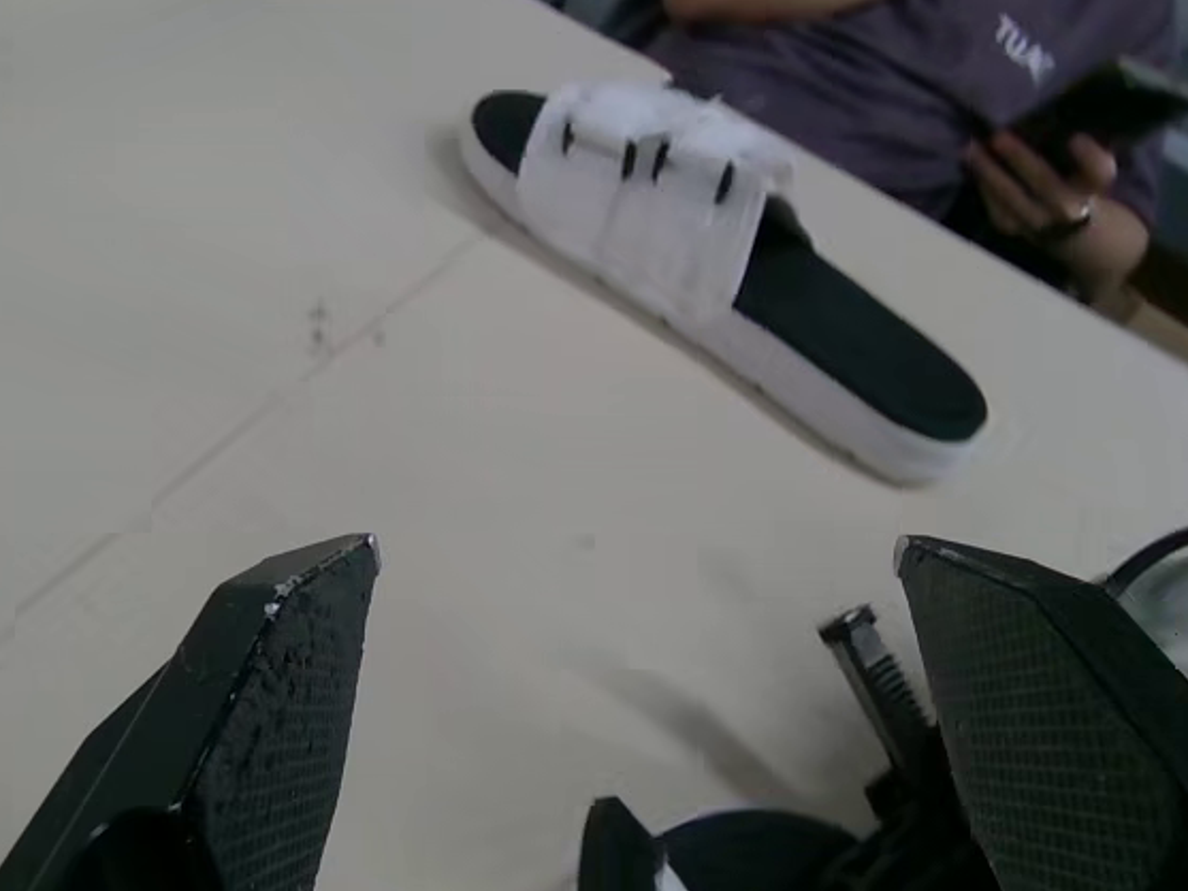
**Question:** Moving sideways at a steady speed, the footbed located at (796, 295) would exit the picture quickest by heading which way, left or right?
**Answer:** Right

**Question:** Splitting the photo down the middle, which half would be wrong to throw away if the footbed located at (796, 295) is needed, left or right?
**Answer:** Right

